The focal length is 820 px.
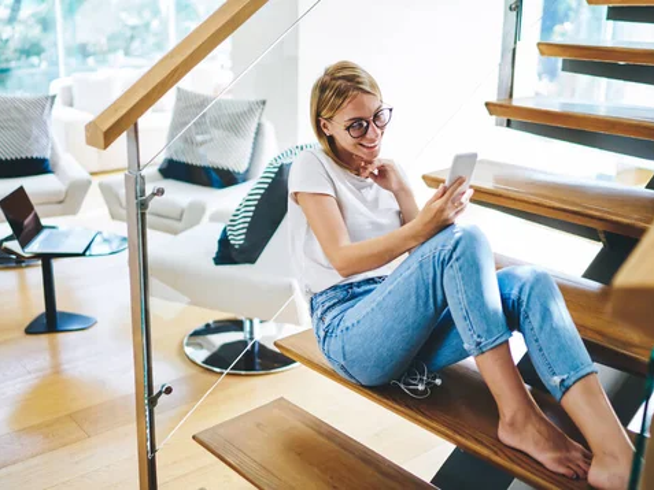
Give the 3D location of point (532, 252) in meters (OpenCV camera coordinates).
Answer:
(0.59, 0.02, 2.36)

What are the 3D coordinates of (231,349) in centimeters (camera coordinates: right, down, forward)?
(-38, 42, 324)

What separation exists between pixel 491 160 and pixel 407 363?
3.40 feet

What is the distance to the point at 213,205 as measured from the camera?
2496 mm

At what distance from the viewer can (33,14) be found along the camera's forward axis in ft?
22.4

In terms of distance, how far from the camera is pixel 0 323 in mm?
3514

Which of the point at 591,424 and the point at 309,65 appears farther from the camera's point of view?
the point at 309,65

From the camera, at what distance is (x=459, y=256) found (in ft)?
5.14

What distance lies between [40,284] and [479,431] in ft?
9.68

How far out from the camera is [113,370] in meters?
3.10

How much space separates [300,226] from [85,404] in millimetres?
1369

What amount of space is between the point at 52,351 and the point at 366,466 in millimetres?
1804

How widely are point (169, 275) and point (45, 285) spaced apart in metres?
1.52

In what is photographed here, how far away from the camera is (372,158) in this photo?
74.8 inches

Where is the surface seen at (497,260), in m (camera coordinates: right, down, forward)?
(0.45, 0.04, 2.20)

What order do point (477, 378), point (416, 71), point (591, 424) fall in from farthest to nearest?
point (416, 71) → point (477, 378) → point (591, 424)

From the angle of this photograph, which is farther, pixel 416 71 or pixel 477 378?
pixel 416 71

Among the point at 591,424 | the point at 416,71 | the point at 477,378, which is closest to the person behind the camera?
the point at 591,424

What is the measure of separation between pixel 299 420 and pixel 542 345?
30.4 inches

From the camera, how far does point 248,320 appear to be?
3.19m

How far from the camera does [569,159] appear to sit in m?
2.47

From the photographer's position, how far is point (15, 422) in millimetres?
2702

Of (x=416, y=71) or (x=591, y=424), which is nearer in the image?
(x=591, y=424)
